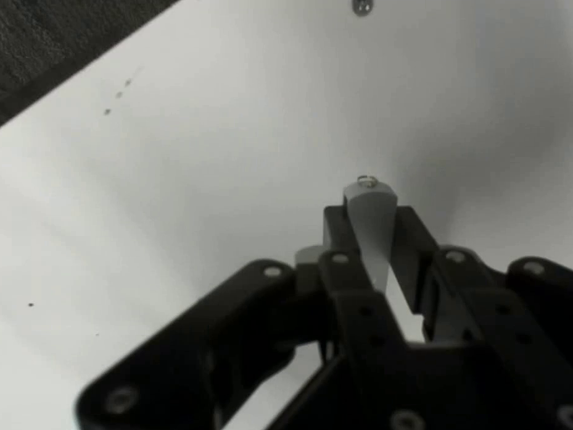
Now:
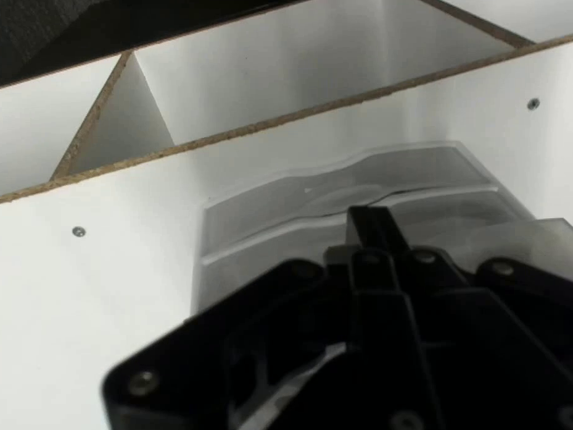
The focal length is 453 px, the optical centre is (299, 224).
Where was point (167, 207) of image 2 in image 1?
out of view
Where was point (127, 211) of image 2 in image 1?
out of view
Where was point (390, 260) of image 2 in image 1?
on the gripper
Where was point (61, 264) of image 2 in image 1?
[311, 94]
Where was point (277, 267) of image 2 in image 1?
on the gripper
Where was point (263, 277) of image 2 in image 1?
on the gripper
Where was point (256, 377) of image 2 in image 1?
on the gripper
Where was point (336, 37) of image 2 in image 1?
out of view
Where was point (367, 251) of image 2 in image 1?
on the gripper
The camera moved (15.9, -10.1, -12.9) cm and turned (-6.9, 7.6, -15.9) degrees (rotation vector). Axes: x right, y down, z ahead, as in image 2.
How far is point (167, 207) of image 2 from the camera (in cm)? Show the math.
Match in image 1: out of view, so can't triangulate
Depth by eye ≈ 28.5 cm
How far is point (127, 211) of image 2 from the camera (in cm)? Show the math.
Match in image 1: out of view, so can't triangulate
Depth by eye ≈ 28.5 cm
